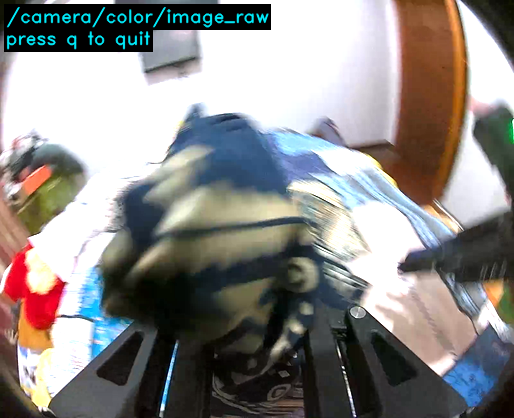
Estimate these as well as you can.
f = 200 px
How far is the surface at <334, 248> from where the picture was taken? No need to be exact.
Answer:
approximately 277 mm
